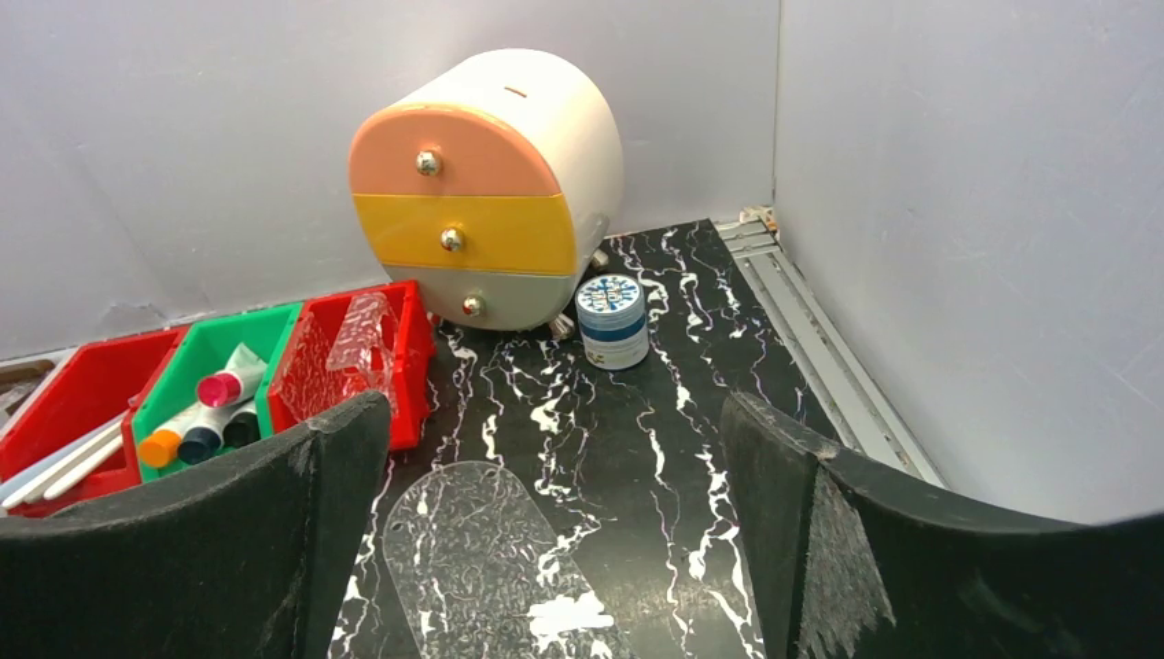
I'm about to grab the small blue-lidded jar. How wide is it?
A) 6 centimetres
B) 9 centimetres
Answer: A) 6 centimetres
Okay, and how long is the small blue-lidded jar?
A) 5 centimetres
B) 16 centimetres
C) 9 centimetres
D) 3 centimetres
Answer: C) 9 centimetres
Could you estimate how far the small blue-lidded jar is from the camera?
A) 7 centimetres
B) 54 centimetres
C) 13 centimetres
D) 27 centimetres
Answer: B) 54 centimetres
